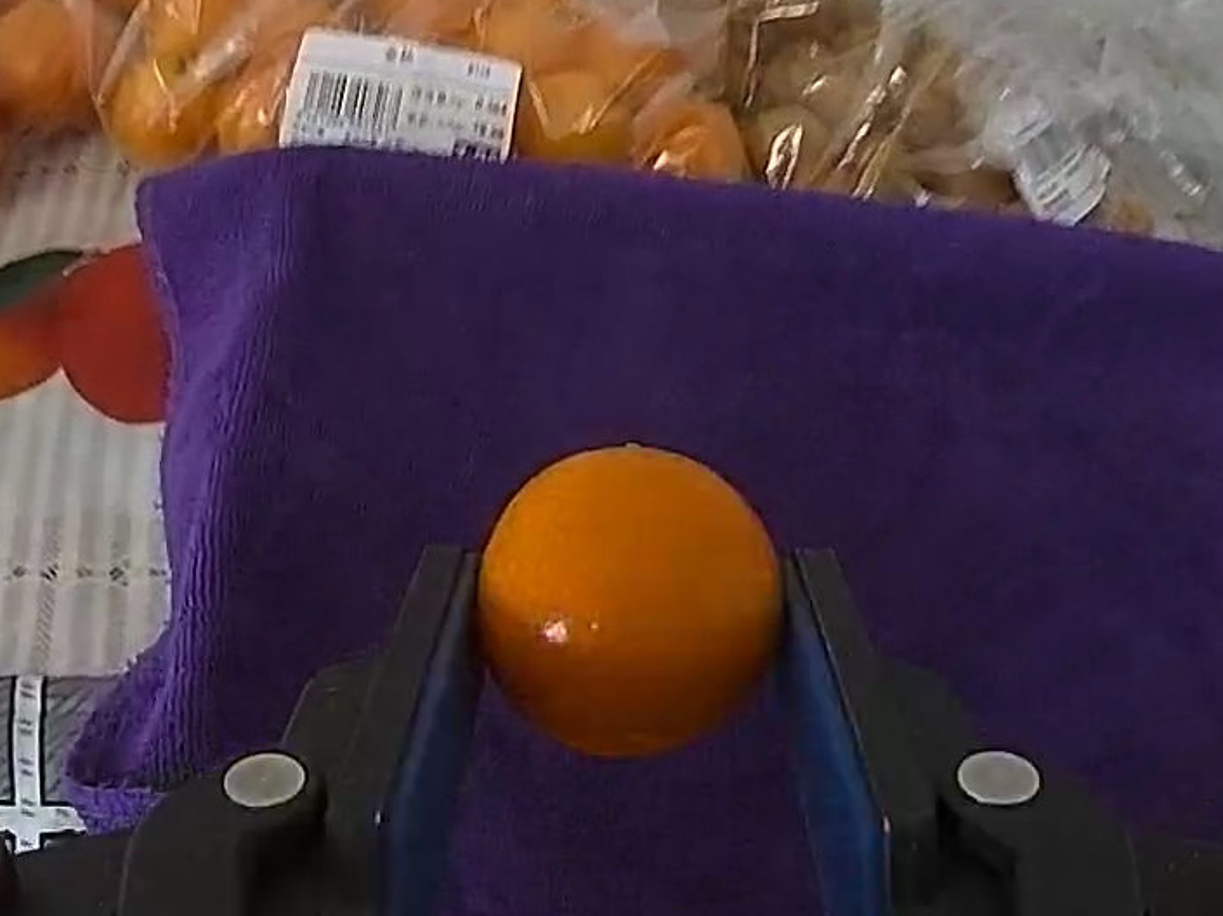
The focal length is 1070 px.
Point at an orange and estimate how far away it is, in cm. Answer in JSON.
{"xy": [628, 576], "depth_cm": 10.2}
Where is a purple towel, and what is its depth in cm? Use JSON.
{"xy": [1208, 529], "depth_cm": 23.7}
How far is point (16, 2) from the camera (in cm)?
24.8
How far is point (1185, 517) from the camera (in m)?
0.238
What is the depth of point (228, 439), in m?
0.176
